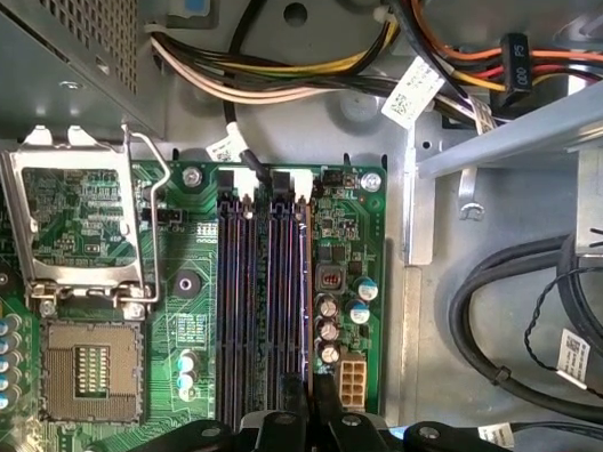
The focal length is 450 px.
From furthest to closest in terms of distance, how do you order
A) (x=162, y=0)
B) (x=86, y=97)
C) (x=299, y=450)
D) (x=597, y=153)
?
(x=162, y=0) > (x=597, y=153) > (x=86, y=97) > (x=299, y=450)

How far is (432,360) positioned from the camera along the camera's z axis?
0.667 ft

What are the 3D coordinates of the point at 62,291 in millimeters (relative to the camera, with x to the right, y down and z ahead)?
(-95, 26, 172)

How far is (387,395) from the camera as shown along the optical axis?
19.7 centimetres

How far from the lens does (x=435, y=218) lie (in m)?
0.20

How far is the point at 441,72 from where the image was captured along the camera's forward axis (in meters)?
0.15

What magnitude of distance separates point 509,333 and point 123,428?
0.17m

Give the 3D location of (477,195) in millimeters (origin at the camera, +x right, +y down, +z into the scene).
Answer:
(78, -13, 204)

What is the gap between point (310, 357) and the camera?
0.17m

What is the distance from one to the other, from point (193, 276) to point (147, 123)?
0.06 m

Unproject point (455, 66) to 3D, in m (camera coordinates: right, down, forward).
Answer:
(0.054, -0.056, 0.163)

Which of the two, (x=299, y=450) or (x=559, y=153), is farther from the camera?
(x=559, y=153)

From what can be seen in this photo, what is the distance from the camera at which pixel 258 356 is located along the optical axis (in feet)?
0.58

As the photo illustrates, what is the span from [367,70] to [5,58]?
0.435 ft

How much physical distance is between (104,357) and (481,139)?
0.526ft

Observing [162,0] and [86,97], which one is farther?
[162,0]

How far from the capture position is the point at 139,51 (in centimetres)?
15.5

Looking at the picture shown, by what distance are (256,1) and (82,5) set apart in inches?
3.94

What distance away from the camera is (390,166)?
19.7 centimetres

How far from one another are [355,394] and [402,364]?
3.5cm

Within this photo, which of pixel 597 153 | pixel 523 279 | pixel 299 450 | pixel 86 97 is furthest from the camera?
pixel 523 279

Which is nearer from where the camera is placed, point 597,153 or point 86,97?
point 86,97

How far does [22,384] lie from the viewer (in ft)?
0.58
